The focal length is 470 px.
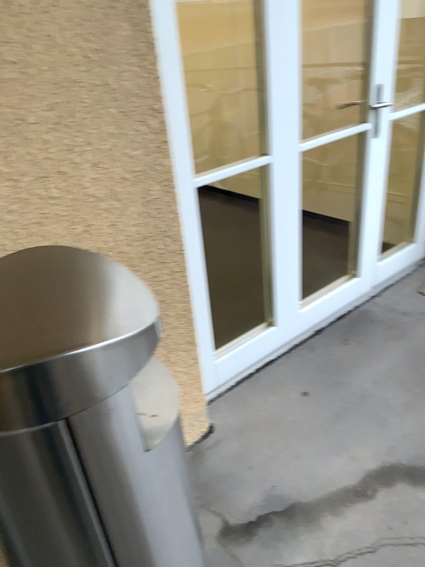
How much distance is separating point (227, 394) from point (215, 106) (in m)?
2.91

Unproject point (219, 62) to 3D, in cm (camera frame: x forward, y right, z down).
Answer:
(390, 6, -178)

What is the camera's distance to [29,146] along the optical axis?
3.54ft

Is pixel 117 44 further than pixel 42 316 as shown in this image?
Yes

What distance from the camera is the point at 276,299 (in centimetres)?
208

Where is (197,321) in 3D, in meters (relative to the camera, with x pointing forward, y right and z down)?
(1.65, -0.05, 0.15)

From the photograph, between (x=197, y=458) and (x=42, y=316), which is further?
(x=197, y=458)

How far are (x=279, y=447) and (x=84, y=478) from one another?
3.79 feet

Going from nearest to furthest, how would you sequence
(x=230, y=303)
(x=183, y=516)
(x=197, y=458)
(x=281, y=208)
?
(x=183, y=516), (x=197, y=458), (x=281, y=208), (x=230, y=303)

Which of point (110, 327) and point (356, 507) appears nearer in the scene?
point (110, 327)

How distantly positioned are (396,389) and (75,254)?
5.05 feet

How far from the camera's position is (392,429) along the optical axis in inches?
68.9

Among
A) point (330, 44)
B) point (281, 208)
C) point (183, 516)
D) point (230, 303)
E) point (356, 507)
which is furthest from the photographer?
point (330, 44)

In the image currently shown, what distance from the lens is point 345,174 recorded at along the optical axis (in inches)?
133

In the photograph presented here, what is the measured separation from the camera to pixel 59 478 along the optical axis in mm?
699

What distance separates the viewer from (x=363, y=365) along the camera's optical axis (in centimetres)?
208

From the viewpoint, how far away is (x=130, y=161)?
1250mm

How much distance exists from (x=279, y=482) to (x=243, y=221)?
246 centimetres

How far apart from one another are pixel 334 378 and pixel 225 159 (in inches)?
105

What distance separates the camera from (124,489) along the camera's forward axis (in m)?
0.77

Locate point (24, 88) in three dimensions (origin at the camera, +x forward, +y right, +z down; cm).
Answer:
(104, -41, -42)

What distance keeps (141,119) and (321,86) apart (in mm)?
2385

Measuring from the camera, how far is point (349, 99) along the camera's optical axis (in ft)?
10.1
